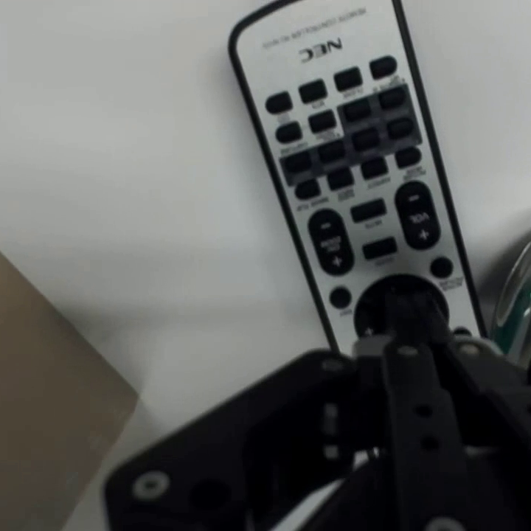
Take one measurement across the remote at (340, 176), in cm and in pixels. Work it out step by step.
Physical span ≈ 5.1 cm
Opposite edges: (277, 194), (440, 150)
Apparent span = √((440 − 277)² + (194 − 150)²) = 169 px
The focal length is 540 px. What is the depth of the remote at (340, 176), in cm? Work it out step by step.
Distance = focal length × physical span / apparent span = 540 × 5.1 / 169 = 16.3 cm
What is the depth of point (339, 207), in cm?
16.8
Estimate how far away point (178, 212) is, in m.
0.19
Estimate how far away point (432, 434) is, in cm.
9.1
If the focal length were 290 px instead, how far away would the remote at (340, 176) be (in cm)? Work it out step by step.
Distance = focal length × physical span / apparent span = 290 × 5.1 / 169 = 8.8 cm
